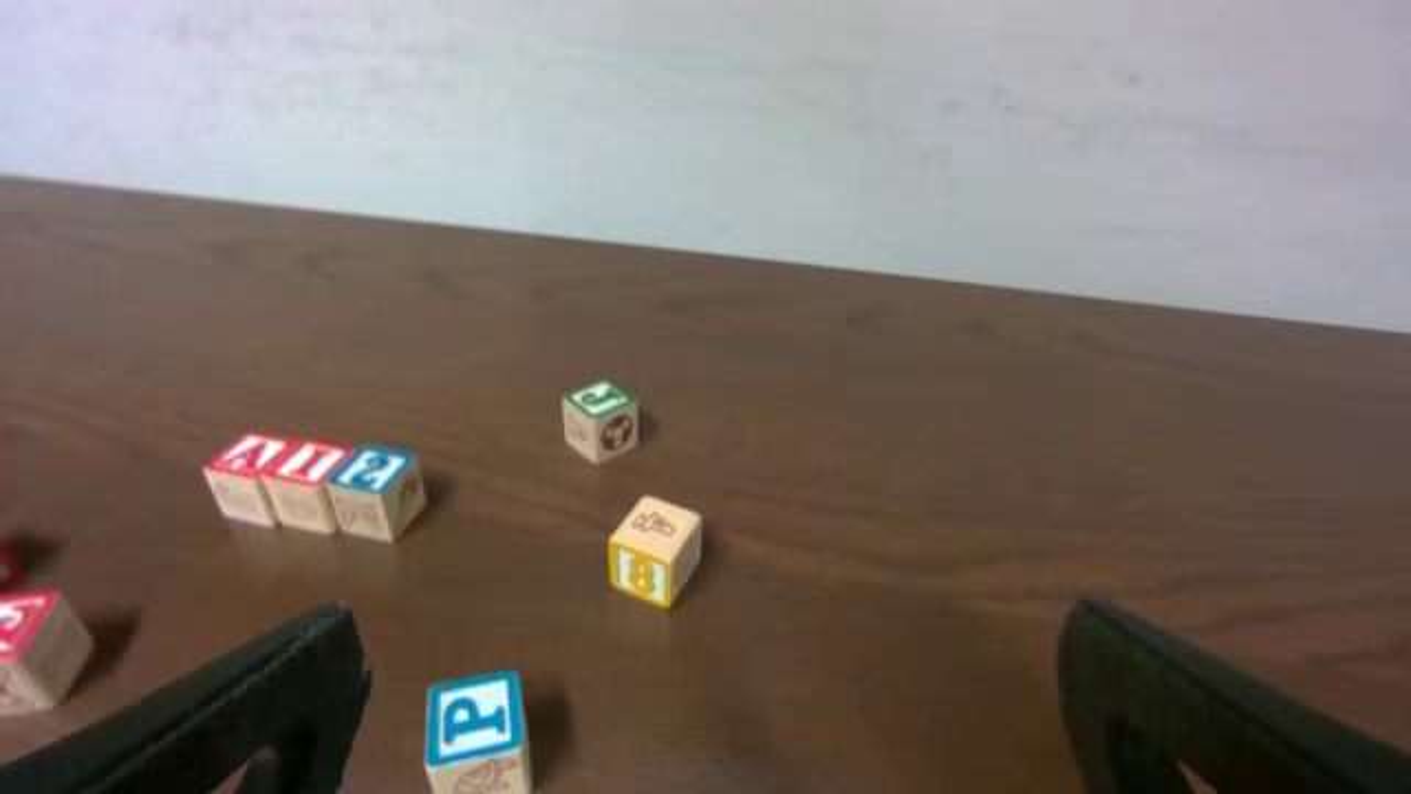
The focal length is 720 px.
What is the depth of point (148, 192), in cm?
70.9
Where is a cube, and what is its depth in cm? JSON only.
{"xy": [47, 640], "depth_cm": 25.8}
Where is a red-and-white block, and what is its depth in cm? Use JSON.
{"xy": [237, 470], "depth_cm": 32.6}
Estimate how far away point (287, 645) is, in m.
0.081
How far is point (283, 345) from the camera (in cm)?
47.6
